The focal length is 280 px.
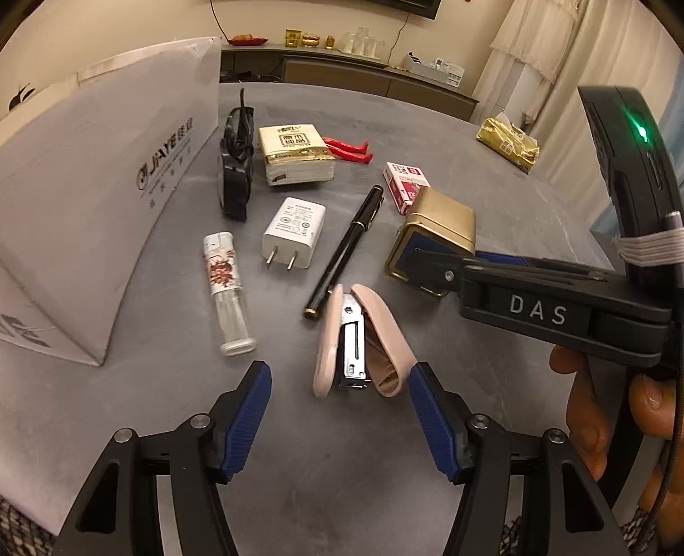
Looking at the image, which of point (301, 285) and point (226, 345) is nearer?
point (226, 345)

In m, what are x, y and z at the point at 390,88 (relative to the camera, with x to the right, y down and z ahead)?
(0.272, -1.070, 1.291)

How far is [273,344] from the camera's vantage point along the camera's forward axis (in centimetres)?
14.2

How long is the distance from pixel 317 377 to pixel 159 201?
175mm

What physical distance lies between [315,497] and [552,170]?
2053mm

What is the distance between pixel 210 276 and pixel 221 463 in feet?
0.368

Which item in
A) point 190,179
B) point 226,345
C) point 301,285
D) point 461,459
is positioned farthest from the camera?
point 190,179

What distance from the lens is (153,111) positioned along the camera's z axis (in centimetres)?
12.6

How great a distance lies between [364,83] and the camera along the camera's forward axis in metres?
1.259

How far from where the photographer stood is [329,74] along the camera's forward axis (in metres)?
1.194

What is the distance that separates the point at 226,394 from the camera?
0.087 meters

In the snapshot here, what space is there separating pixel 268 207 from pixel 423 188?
11.6 cm

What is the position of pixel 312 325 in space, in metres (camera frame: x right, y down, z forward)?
(-0.016, 0.027, 0.154)

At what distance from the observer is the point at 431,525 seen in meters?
0.094

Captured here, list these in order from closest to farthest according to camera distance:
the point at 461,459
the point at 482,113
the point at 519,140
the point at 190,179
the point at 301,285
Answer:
the point at 461,459 → the point at 301,285 → the point at 190,179 → the point at 519,140 → the point at 482,113

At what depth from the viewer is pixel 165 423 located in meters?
0.102

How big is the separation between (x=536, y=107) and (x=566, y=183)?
537mm

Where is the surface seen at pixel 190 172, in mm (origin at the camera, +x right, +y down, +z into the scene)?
(-141, -101, 222)

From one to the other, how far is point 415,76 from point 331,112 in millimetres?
1388

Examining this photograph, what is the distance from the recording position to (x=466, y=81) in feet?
4.853

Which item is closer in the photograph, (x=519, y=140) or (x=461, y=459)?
(x=461, y=459)

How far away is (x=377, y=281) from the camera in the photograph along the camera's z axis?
18.4 cm

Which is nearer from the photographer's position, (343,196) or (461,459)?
(461,459)
